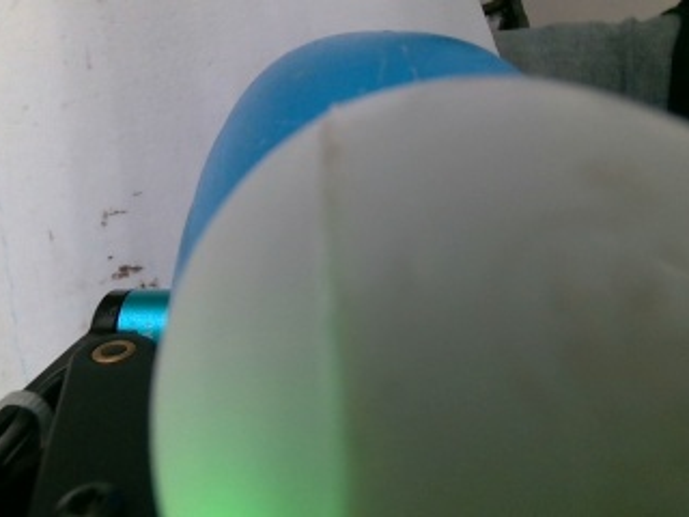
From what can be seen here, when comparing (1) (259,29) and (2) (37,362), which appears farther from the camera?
(1) (259,29)

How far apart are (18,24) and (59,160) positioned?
9.2cm

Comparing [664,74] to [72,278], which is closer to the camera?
[72,278]

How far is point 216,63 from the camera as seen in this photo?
0.875 feet

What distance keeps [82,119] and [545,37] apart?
0.34 meters

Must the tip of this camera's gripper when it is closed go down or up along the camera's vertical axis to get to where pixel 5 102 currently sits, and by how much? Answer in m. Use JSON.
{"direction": "up", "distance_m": 0.096}

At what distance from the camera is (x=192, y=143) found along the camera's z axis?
0.26 metres

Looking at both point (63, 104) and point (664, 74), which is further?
point (664, 74)

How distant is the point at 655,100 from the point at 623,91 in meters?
0.02

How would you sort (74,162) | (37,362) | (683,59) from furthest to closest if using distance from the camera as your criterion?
(683,59) → (74,162) → (37,362)

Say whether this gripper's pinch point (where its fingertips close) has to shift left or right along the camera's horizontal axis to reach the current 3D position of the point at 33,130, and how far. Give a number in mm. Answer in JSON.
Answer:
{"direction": "left", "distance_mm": 181}

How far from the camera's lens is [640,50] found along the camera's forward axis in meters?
0.35

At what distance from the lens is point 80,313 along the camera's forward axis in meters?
0.24

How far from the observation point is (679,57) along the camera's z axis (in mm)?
337

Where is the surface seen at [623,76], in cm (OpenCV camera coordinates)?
(20.2, -13.2, 34.6)

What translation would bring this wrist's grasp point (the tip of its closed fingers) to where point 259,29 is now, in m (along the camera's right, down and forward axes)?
(-0.055, -0.142, 0.159)

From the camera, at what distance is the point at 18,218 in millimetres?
244

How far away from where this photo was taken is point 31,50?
0.859 feet

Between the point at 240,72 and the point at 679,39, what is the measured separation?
1.036 feet

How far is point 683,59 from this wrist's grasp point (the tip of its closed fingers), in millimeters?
352

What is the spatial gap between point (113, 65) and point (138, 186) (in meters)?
0.08

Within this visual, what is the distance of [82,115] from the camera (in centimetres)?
25.6

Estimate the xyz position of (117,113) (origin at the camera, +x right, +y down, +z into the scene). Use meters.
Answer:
(-0.129, -0.083, 0.258)

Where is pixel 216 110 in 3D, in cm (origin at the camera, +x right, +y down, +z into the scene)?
(-7.3, -8.4, 26.1)

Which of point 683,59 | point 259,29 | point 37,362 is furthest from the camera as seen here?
point 683,59

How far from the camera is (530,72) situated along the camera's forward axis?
1.178 ft

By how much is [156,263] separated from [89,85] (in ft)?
0.38
